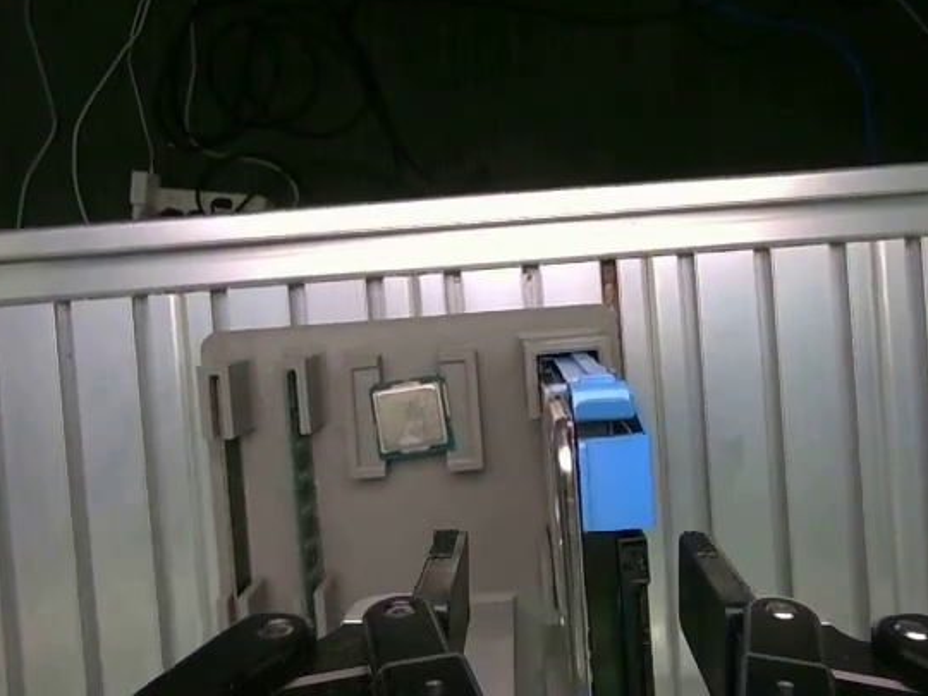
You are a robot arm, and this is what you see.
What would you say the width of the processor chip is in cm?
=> 3.5 centimeters
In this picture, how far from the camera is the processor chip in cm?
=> 32.7 centimeters
